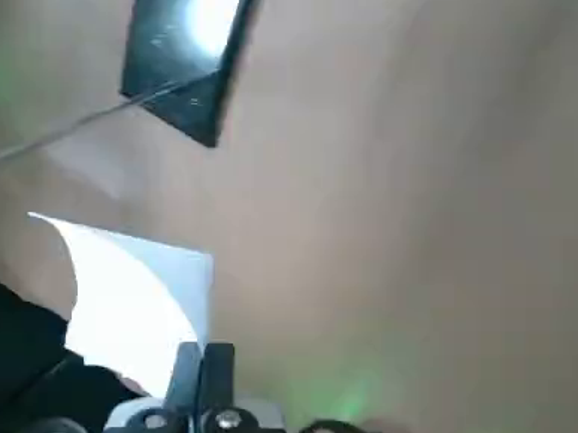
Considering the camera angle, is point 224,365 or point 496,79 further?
point 496,79

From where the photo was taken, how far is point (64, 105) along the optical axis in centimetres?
70.1

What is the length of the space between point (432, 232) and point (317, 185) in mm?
117

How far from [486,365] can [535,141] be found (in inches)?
9.12

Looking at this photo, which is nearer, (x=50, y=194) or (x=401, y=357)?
(x=401, y=357)

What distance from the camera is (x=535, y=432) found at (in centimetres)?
58.9

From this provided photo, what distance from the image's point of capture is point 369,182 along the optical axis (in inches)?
21.60

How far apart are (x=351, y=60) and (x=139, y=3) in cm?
22.5

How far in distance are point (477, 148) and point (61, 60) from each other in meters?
0.484

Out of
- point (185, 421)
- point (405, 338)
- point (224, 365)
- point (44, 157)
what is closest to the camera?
point (185, 421)

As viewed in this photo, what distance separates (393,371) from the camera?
64.1 centimetres

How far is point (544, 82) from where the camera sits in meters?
0.440

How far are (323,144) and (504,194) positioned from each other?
0.164 metres

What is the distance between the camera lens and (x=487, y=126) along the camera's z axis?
474mm

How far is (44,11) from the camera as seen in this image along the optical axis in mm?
645

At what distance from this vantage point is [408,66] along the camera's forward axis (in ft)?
1.576

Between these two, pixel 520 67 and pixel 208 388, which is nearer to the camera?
pixel 208 388

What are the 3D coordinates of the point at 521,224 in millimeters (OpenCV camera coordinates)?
(193, 6, 499)

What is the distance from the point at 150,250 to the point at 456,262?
41.6 cm

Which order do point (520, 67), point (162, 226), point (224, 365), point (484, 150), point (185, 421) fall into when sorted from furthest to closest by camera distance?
point (162, 226) → point (484, 150) → point (520, 67) → point (224, 365) → point (185, 421)

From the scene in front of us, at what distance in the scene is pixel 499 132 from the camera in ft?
1.548

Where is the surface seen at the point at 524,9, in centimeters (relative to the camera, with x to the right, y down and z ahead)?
(17.1, -15.1, 42.3)

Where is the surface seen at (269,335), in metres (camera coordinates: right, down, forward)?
(-0.025, 0.141, 0.707)
